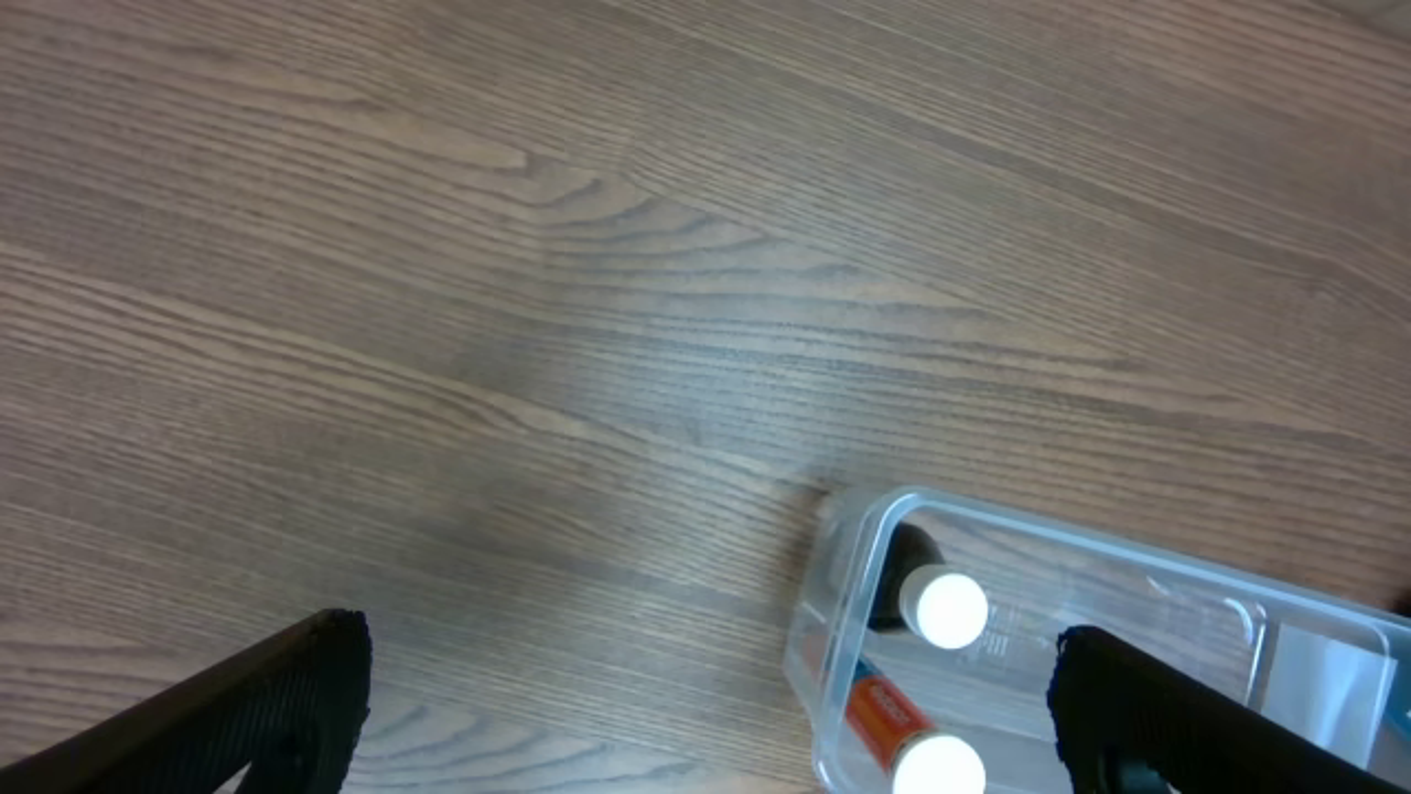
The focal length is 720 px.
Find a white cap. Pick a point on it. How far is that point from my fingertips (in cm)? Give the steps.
Where the fingertips would meet: pixel (701, 652), depth ≈ 9.5 cm
White cap: pixel (942, 596), depth ≈ 28.0 cm
Forward = object depth - fingertip depth = 28.0 - 9.5 = 18.5 cm
Right of the fingertips ≈ 9.2 cm
Down from the fingertips ≈ 4.4 cm
Straight-line distance = √(forward² + right² + down²) = √(18.5² + 9.2² + 4.4²) = 21.1 cm
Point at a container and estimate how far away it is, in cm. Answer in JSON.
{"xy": [1301, 651], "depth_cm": 41.2}
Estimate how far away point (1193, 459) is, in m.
0.432
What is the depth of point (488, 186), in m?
0.363
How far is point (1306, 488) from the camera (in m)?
0.446
